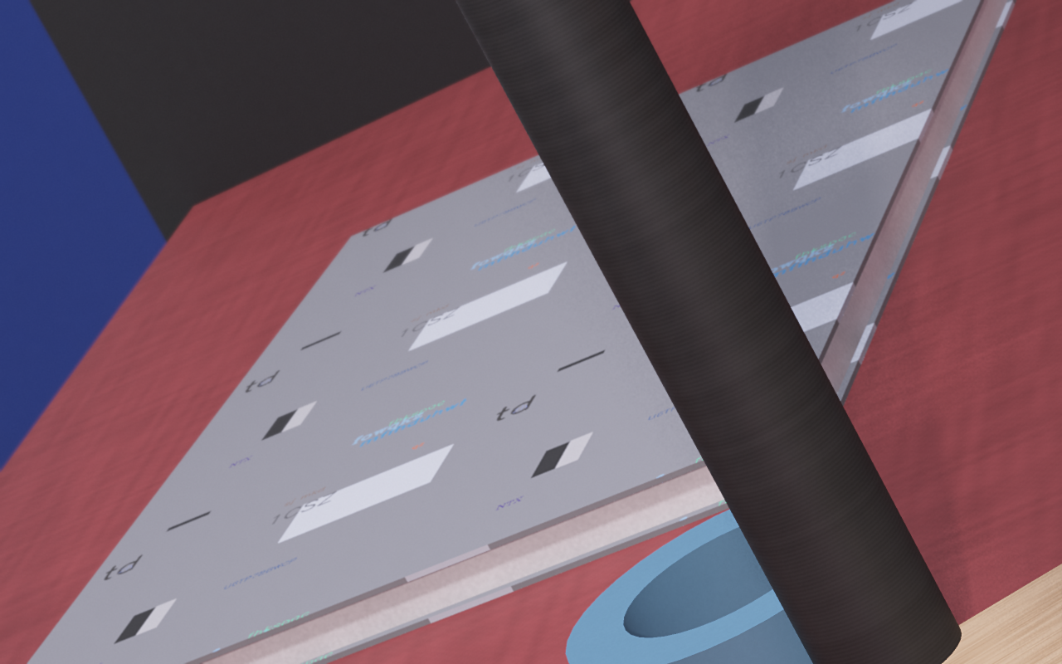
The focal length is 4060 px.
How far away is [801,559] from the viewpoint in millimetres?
520

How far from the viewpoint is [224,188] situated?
1.09 m

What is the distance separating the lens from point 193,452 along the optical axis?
0.81 m

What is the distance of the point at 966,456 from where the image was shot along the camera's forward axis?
61.7 cm

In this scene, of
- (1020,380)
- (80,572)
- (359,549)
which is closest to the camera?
(1020,380)

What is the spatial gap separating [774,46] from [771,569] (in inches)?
16.20

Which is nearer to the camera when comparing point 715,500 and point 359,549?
point 715,500

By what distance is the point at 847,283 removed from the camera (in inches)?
27.38

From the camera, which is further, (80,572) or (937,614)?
(80,572)

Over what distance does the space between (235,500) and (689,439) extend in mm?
133

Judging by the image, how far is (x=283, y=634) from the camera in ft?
2.24

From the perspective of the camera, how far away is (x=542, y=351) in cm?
75.2

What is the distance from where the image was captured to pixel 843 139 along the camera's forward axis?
30.82 inches

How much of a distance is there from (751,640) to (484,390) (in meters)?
0.21

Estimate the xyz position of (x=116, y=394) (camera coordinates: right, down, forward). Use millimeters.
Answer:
(-95, 14, 935)

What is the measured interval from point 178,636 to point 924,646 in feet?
0.69

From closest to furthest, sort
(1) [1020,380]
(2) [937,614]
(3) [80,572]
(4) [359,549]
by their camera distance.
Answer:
1. (2) [937,614]
2. (1) [1020,380]
3. (4) [359,549]
4. (3) [80,572]

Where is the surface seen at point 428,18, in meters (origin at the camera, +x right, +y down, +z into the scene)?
(-0.027, -0.082, 1.061)

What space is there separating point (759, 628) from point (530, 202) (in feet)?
1.09

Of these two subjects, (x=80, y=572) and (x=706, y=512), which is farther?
(x=80, y=572)

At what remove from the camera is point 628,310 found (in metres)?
0.52

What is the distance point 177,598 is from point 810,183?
144 mm

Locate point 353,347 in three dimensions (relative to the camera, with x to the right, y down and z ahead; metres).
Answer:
(-0.036, 0.003, 0.825)
